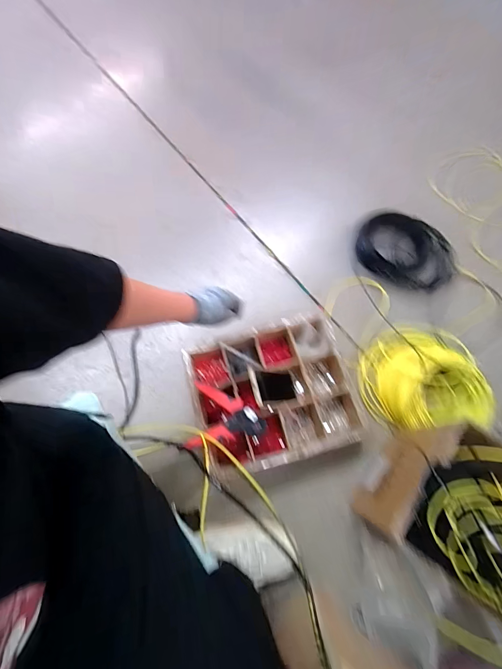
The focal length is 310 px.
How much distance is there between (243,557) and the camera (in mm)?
572

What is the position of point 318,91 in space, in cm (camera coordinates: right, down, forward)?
(30.6, -111.2, 142.8)

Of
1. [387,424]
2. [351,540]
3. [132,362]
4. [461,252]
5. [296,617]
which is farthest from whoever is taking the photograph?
[461,252]

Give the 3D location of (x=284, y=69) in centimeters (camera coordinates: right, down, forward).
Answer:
(15.6, -124.9, 147.3)

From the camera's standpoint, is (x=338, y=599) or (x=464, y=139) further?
(x=464, y=139)

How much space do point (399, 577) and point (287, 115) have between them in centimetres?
187.1

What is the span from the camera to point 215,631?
361 mm

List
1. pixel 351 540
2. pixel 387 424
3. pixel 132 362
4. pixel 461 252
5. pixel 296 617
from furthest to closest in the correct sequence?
pixel 461 252 > pixel 132 362 > pixel 387 424 > pixel 351 540 > pixel 296 617

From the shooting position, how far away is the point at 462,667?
53.0 centimetres

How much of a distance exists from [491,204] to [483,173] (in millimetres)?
106

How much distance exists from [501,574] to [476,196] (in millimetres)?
928

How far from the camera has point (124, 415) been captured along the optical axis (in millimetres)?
738

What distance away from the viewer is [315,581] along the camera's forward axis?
0.568m

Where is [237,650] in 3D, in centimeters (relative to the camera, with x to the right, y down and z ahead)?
(-1.5, 34.7, 34.3)

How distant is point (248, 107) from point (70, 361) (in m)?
1.651

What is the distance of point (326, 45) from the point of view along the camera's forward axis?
130.0 centimetres

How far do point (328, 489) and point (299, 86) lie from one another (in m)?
1.711

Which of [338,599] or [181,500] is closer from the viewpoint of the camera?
[338,599]

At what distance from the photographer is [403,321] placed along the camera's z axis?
78.7 centimetres

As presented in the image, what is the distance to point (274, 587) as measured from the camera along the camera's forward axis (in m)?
0.630

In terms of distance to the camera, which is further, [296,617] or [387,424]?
[387,424]

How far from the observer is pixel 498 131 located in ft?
3.136

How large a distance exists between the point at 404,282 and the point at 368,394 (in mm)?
317
